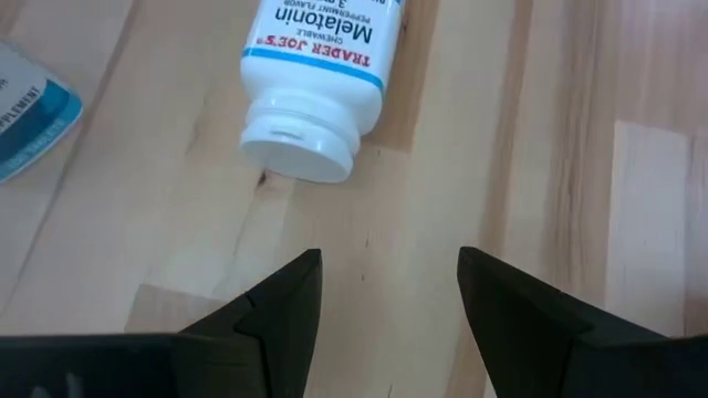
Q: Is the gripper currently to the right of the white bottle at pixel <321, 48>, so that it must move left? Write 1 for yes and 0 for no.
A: 1
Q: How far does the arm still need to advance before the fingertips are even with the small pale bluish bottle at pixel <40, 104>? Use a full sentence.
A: In the gripper's forward direction, the gap from the tips to the small pale bluish bottle at pixel <40, 104> measures 32mm.
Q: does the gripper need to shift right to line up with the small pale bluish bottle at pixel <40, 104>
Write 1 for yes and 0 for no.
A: 0
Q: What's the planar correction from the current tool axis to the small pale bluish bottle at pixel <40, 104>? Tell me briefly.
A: Shift 122mm to the left and 45mm up.
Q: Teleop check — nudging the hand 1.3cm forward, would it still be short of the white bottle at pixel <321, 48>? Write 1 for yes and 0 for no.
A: 1
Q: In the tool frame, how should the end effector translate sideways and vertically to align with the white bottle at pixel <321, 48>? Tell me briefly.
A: The gripper should go 22mm to the left and 63mm up.
